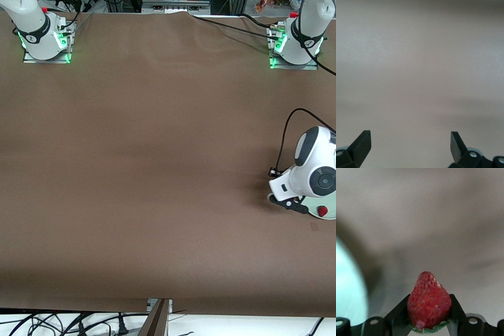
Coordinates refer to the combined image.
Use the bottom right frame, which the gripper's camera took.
* **the small red strawberry at <428, 301> width across:** 0.027 m.
* **depth to the small red strawberry at <428, 301>:** 0.121 m.
